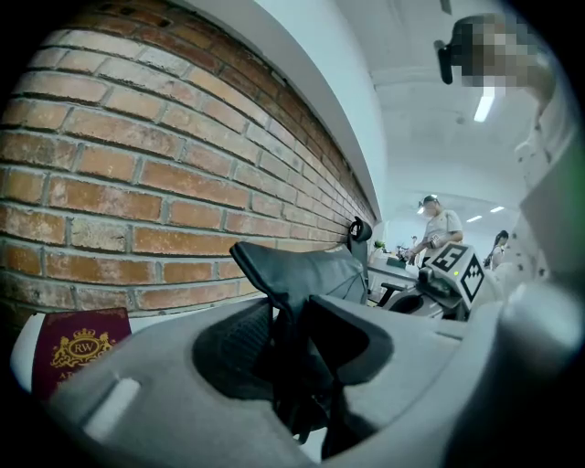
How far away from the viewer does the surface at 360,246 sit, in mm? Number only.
1006
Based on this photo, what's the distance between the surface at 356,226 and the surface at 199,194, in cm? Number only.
107.2
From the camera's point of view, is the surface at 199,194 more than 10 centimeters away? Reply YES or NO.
YES.
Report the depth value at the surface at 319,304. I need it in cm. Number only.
9.6
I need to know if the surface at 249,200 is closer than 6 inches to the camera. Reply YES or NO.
NO.
